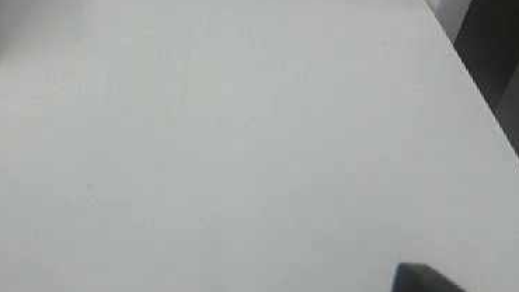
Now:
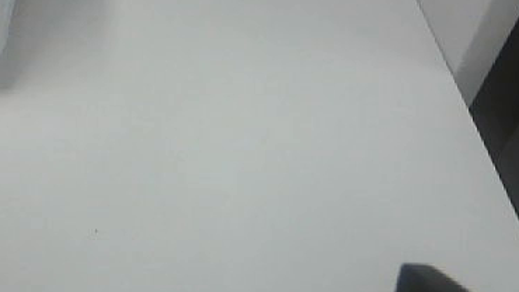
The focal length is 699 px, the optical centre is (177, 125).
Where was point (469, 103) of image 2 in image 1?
[454, 42]
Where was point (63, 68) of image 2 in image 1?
[45, 38]
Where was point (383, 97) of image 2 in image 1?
[366, 40]
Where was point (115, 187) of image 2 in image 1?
[105, 146]
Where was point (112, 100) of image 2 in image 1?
[96, 64]
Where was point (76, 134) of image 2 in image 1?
[62, 99]
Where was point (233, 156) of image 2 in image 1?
[220, 107]
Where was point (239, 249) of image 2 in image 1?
[232, 194]
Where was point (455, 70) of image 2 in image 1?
[435, 8]
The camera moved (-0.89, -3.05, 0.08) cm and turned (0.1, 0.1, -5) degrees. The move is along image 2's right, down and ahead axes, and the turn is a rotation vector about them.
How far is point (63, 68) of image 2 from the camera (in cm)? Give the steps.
Same point in image 1: (45, 38)
Lens distortion: small
With the camera's turn undone = (45, 38) rotated by (-0.1, -0.1, 5) degrees = (52, 28)
Shift in y = 28 - 68 = -40 px
Pixels from centre = 28 - 125 = -97 px
Depth = (focal length * move down - pixels from centre * move ahead) / shift = (699 * (-3.05) - (-97) * 0.08) / (-40) = (-2131.95 - (-7.76)) / (-40) = -2124.19 / (-40) = 53.1 cm
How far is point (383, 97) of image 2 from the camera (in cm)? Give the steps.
Same point in image 1: (366, 40)
Lens distortion: small
With the camera's turn undone = (366, 40) rotated by (-0.1, -0.1, 5) degrees = (371, 58)
Shift in y = 58 - 97 = -39 px
Pixels from centre = 58 - 125 = -67 px
Depth = (focal length * move down - pixels from centre * move ahead) / shift = (699 * (-3.05) - (-67) * 0.08) / (-39) = (-2131.95 - (-5.36)) / (-39) = -2126.59 / (-39) = 54.5 cm
